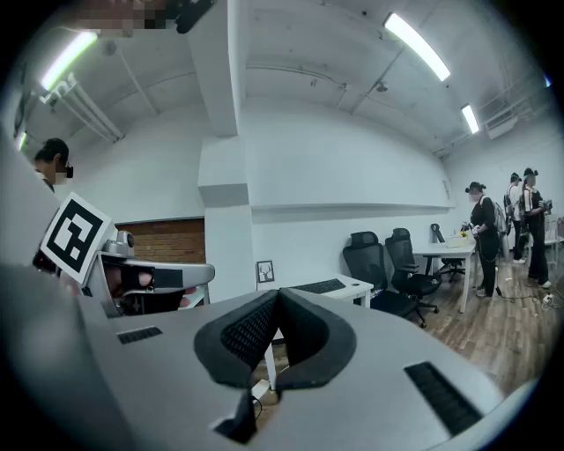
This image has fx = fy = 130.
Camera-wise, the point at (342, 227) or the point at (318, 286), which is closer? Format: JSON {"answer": "point at (318, 286)"}
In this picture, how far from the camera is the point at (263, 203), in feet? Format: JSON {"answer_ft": 3.9}
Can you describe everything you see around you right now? I'm looking out past dark gripper jaws into a bright room with white walls and long ceiling lights. On the right there are black office chairs, white tables and a few people standing with gear on their heads. On the left there's a board with a black-and-white square marker, with another person behind it.
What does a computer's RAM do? It temporarily holds the data and programs the computer is currently using.
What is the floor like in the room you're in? It looks like a wood-plank floor.
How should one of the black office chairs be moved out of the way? Hold the backrest and roll it gently.
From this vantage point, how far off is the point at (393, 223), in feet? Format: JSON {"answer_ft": 5.2}
